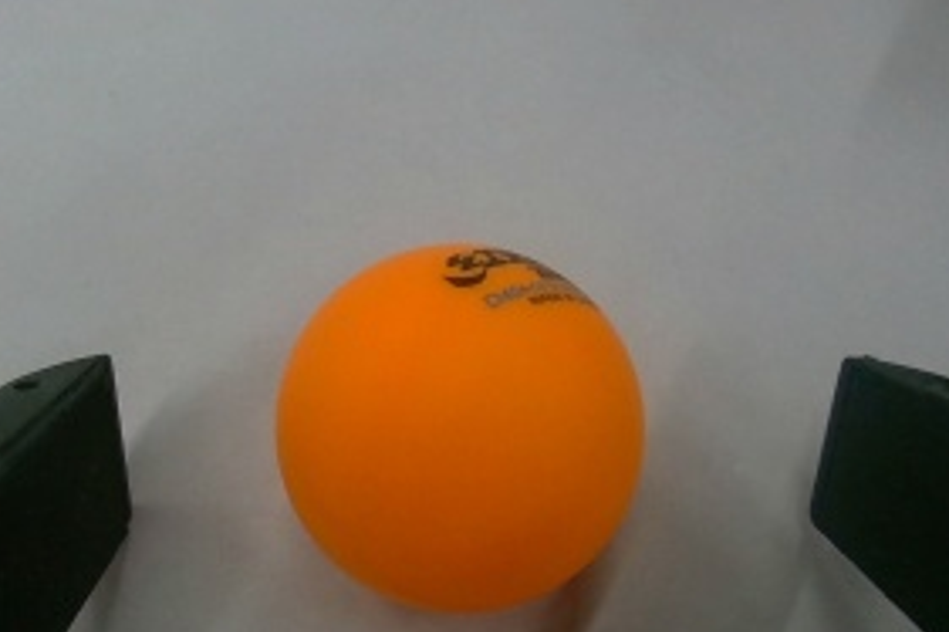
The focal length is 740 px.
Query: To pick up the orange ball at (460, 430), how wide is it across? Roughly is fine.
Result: Around 0.04 metres.
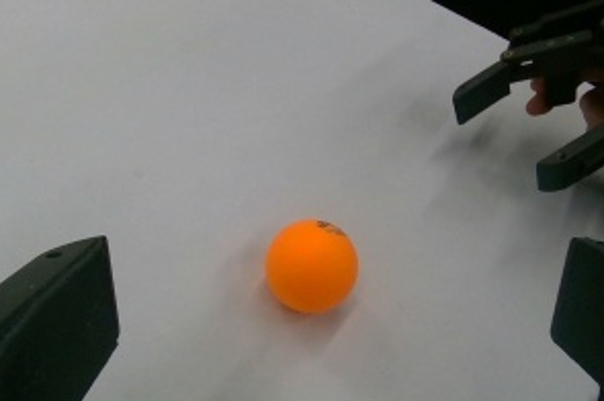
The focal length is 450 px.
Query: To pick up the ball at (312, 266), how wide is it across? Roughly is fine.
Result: Around 0.04 metres.
